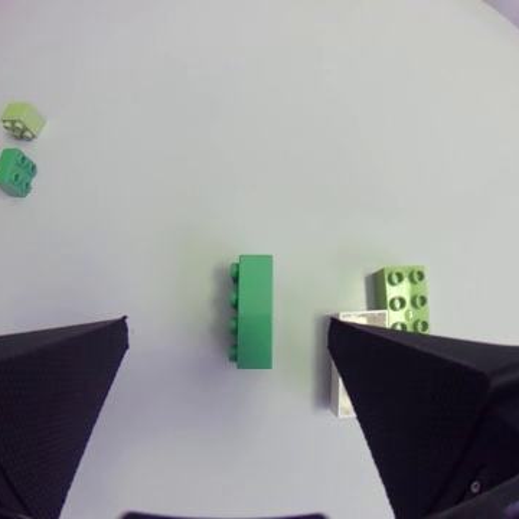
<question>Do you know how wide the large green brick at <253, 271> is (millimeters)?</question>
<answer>18 mm</answer>
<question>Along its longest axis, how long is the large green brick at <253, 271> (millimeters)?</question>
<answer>61 mm</answer>
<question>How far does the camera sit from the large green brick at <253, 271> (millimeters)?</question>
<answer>178 mm</answer>
